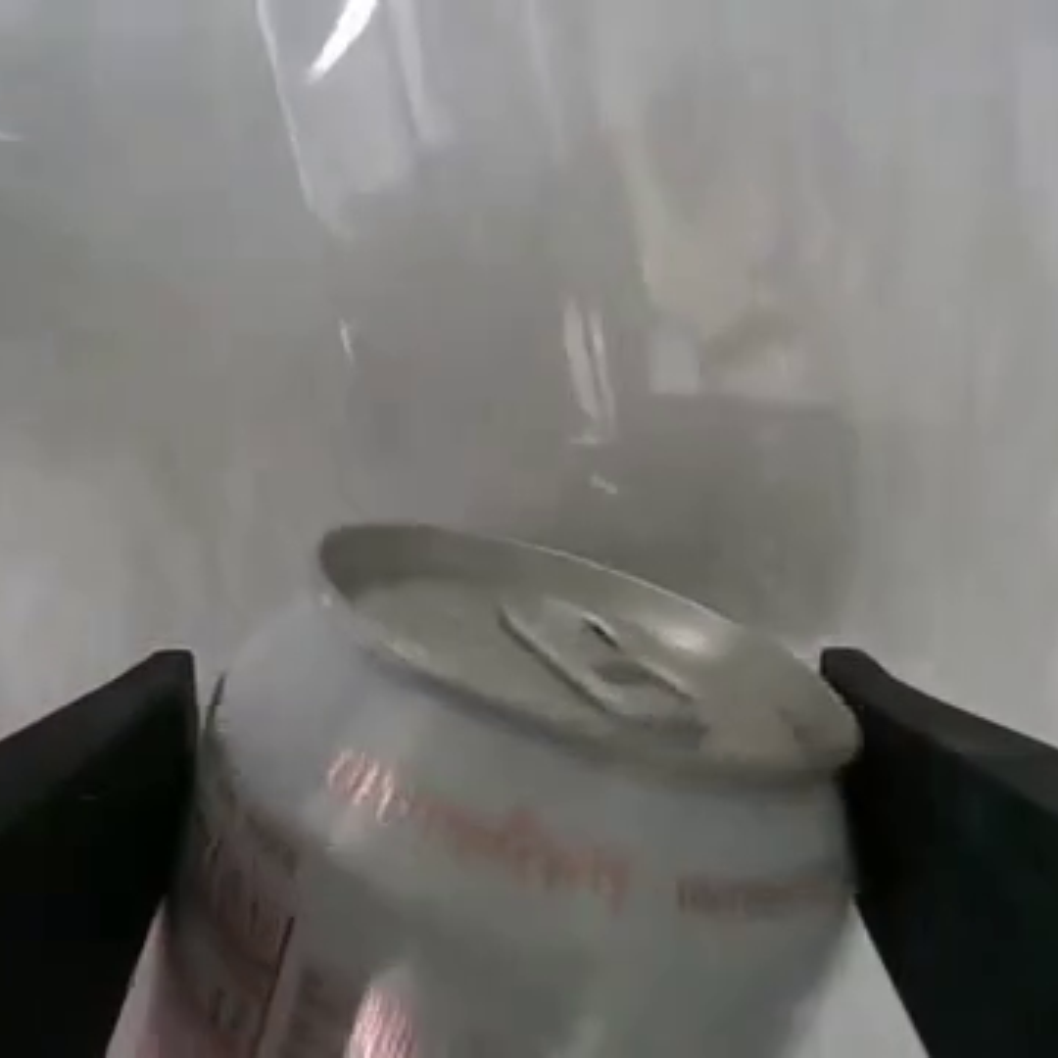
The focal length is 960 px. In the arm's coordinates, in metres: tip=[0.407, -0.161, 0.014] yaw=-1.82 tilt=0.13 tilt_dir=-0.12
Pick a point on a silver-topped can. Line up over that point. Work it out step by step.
Silver-topped can: pixel (518, 865)
Going straight down, the gripper lands at: (511, 703)
Offset right in the image ~ -0.001 m
Offset up in the image ~ 0.002 m
Image right, in the arm's axes = (cos(yaw), sin(yaw)) = (cos(-1.82), sin(-1.82)) = (-0.247, -0.969)
Image up, in the arm's axes = (-sin(yaw), cos(yaw)) = (0.969, -0.247)
Move = offset right * image right + offset up * image up = -0.001 * (-0.247, -0.969) + 0.002 * (0.969, -0.247) = (0.002, 0.000) m
Target = tip + move = (0.407, -0.161) + (0.002, 0.000) = (0.409, -0.161) m
Length of the move = sqrt(0.002**2 + 0.000**2) = 0.002 m
Already lined up (within 0.02 m)? 0.002 < 0.02, so yes
